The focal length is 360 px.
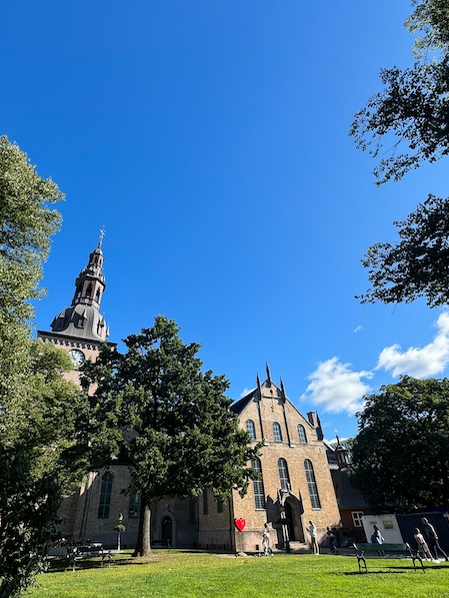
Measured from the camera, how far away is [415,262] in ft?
41.2

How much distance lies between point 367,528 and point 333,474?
1908cm

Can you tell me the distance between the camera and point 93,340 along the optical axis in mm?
47406

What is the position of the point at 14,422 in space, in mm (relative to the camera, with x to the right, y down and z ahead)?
(-12024, 7134, 19172)

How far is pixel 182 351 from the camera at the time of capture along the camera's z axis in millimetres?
26136

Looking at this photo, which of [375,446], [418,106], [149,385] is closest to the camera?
[418,106]

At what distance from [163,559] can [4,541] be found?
58.7 ft

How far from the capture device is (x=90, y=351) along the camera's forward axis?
4708 cm

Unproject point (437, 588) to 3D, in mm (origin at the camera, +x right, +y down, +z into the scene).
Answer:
(6171, 8497, 10404)

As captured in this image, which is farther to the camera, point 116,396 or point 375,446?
point 375,446

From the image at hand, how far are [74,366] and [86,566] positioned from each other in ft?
76.7

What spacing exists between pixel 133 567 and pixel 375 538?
17.8 m

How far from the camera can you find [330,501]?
3675 cm

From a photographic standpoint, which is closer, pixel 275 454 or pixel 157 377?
pixel 157 377

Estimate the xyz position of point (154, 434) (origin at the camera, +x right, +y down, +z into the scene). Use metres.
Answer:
(-4.02, 7.79, 19.59)

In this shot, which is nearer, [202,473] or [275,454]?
[202,473]

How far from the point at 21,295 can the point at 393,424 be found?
32.0 meters

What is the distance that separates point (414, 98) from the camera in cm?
1268

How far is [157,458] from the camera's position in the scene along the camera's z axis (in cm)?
1841

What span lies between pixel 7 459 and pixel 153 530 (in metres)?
40.7

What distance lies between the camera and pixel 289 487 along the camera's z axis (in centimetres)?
3566

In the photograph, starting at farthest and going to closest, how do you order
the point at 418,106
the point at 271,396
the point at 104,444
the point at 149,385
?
the point at 271,396 → the point at 149,385 → the point at 104,444 → the point at 418,106

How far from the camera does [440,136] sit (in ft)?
39.9
